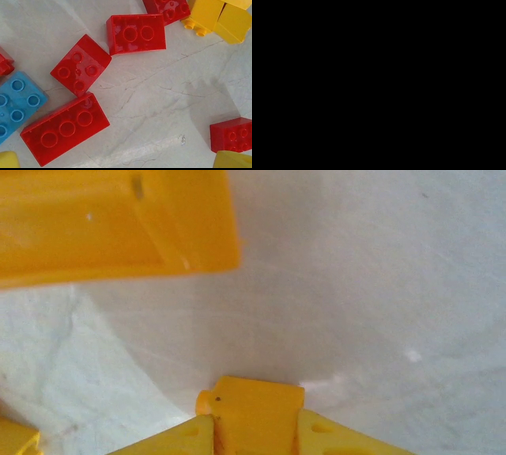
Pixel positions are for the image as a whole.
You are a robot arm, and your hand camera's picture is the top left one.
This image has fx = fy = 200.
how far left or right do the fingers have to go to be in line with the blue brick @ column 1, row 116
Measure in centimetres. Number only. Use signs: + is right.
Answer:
-8.5
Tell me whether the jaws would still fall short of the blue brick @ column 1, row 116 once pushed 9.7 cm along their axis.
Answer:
no
